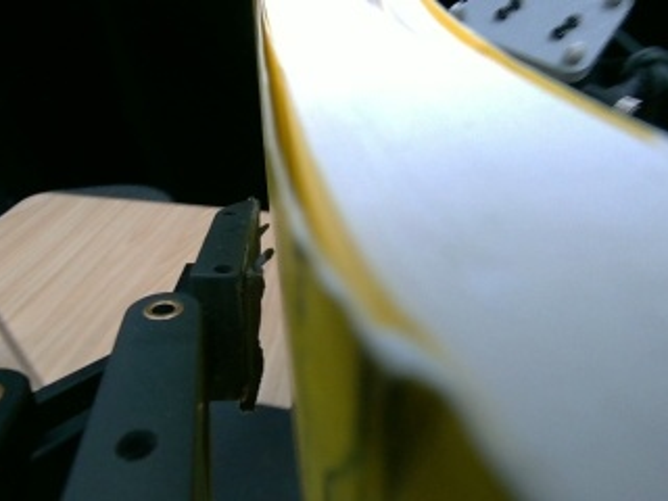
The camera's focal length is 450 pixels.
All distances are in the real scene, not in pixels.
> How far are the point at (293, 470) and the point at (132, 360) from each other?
7.7 in.
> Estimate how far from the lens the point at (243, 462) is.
9.3 in.
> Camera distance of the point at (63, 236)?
18.4 in.
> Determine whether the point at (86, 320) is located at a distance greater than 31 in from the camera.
No.
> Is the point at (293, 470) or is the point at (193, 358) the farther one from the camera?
The point at (293, 470).
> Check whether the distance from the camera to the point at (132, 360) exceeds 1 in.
Yes.
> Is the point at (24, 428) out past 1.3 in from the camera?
Yes.
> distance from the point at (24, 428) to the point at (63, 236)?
19.0 in.
